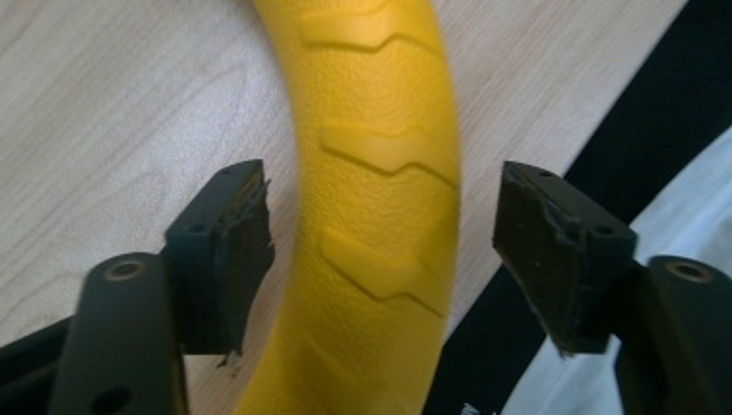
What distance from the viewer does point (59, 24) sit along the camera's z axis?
0.388ft

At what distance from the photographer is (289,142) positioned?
0.418 feet

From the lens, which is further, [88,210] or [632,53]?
[632,53]

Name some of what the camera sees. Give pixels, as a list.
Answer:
- ring (376,111)

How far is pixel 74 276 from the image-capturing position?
12.0 cm

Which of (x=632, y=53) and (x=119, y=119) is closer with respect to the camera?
(x=119, y=119)

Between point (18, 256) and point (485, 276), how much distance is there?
0.139 metres

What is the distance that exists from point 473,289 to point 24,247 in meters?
0.134

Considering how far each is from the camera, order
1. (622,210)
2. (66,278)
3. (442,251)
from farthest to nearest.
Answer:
(622,210) → (66,278) → (442,251)

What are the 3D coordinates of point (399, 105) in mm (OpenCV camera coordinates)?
(7, -22, 92)

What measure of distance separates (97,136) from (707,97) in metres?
0.197

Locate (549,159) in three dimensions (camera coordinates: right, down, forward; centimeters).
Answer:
(6.0, -1.6, 13.9)

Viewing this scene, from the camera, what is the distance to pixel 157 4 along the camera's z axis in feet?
0.400

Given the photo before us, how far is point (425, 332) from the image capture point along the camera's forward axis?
0.320ft

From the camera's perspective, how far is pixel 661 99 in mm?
142

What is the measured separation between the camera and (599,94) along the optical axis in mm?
141

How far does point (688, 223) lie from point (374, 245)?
12.4 cm

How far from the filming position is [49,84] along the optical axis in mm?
118
